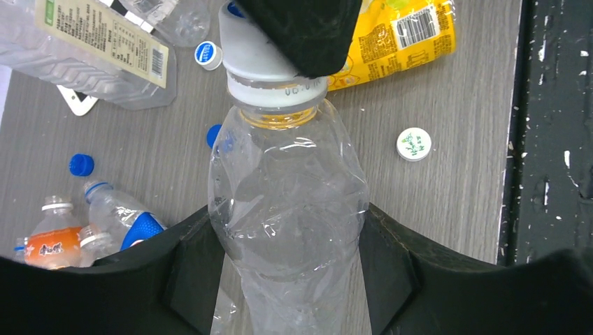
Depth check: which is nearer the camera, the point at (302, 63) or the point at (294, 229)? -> The point at (302, 63).
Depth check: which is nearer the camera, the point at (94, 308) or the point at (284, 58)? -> The point at (94, 308).
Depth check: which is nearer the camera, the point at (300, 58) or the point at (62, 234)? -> The point at (300, 58).
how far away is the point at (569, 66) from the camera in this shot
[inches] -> Approx. 9.8 inches.
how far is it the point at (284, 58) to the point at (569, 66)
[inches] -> Approx. 11.4 inches.
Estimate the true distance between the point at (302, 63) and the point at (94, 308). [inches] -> Approx. 2.7 inches.
